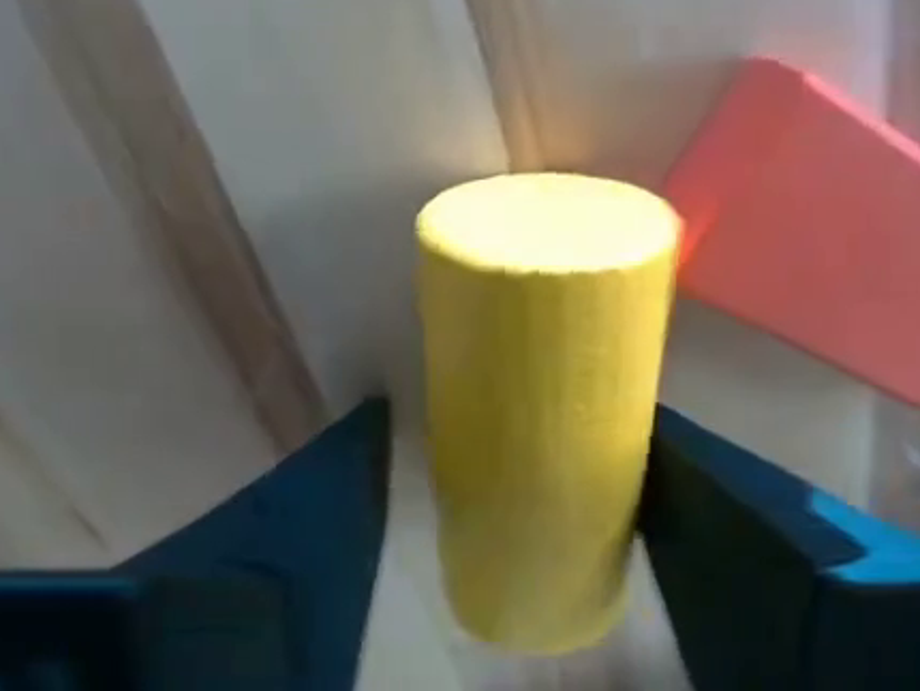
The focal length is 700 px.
Operator: To drag a cursor across this photo from the red block at (876, 244) to the yellow cylinder at (544, 351), which way would you move the mouse, left or right?
Options: right | left
Robot: left
Operator: In image terms, which way, left or right, should the gripper shift to go from the red block at (876, 244) over to the yellow cylinder at (544, 351)?
Options: left | right
Robot: left
Operator: Sweeping your gaze up the frame from its lower edge, which would you notice first, the yellow cylinder at (544, 351) or the red block at (876, 244)?
Options: the red block | the yellow cylinder
Robot: the yellow cylinder
